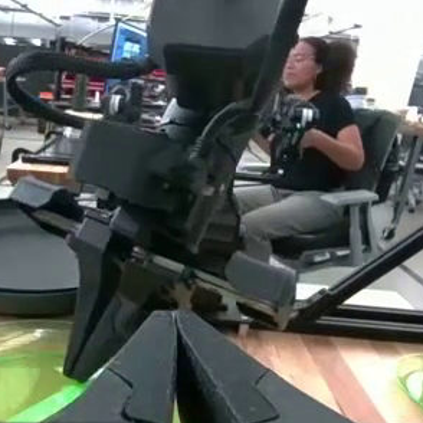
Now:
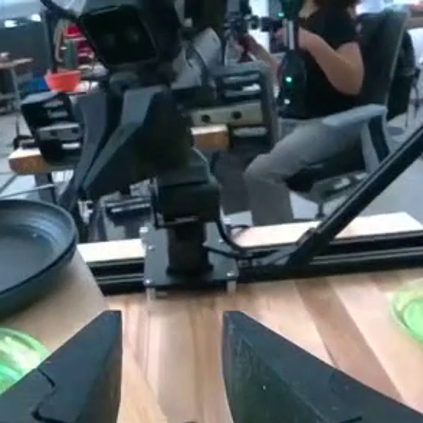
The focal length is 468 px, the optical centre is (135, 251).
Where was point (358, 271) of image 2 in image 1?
[358, 336]
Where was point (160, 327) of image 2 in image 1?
hidden
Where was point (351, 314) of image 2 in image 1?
[355, 374]
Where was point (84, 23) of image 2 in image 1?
moved
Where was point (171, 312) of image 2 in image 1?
hidden
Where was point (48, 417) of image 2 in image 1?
on the gripper
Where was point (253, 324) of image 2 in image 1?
on the gripper
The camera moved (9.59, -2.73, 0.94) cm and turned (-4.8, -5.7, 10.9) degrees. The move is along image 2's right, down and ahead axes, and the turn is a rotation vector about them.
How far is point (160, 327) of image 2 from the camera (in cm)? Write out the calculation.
In image 1: hidden, so can't triangulate
Depth: about 56.4 cm
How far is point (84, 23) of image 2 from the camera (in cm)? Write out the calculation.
In image 1: it moved, so can't triangulate
Depth: about 30.1 cm
